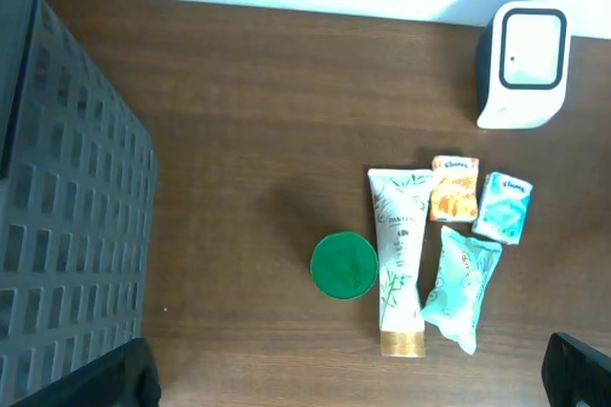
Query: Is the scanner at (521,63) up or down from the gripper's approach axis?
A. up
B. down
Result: A
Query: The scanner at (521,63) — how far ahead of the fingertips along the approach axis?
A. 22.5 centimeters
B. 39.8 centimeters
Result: B
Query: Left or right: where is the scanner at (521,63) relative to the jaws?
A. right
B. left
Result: A
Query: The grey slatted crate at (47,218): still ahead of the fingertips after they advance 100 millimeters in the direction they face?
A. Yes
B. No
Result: A
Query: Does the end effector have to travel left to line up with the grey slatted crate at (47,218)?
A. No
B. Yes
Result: B
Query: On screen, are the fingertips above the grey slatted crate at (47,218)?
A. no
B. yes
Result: A
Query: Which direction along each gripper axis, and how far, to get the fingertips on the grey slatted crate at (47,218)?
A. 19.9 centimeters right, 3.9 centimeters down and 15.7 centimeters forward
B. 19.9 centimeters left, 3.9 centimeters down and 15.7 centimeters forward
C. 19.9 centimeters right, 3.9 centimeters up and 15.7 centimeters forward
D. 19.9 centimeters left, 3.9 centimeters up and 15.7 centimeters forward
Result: B
